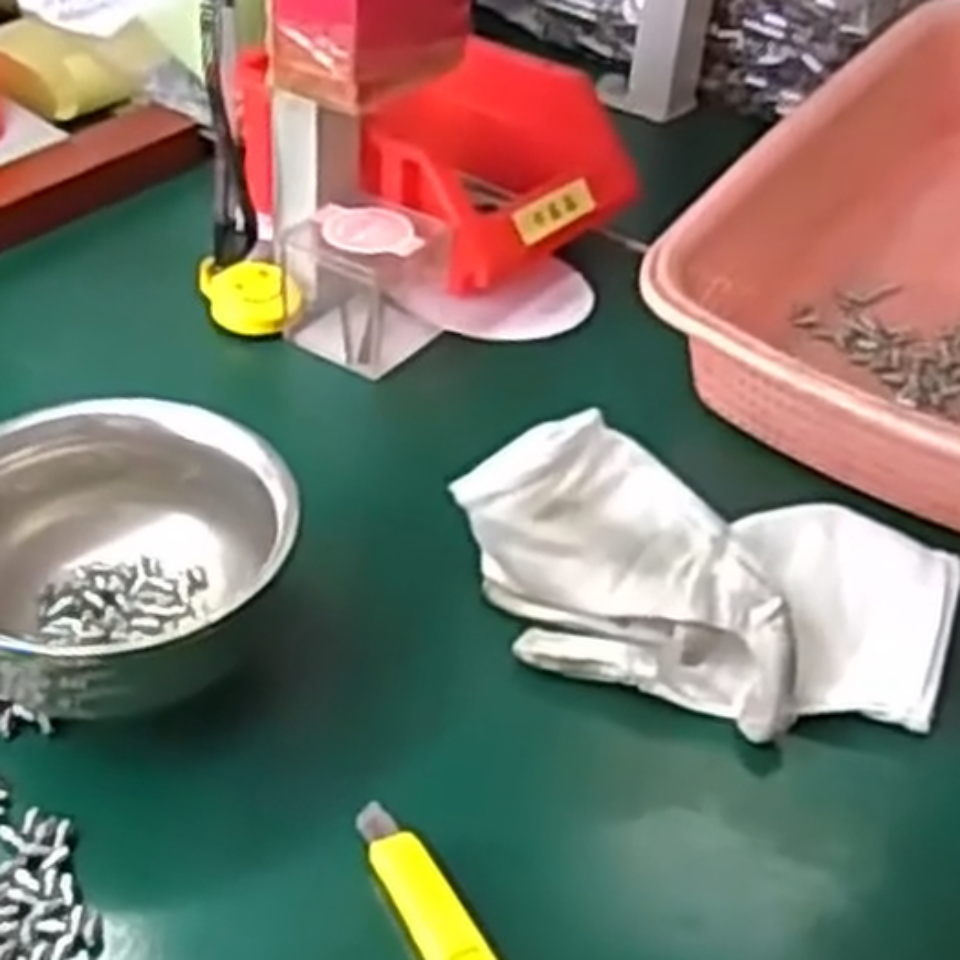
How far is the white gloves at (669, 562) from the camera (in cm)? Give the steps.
Edges: (449, 488), (943, 683)
Actual span ≈ 18.3 cm
Span in the image = √((943 − 449)² + (683 − 488)²) = 531 px
Focal length ≈ 1430 px
Distance = focal length × actual span / span in the image = 1430 × 18.3 / 531 = 49.3 cm
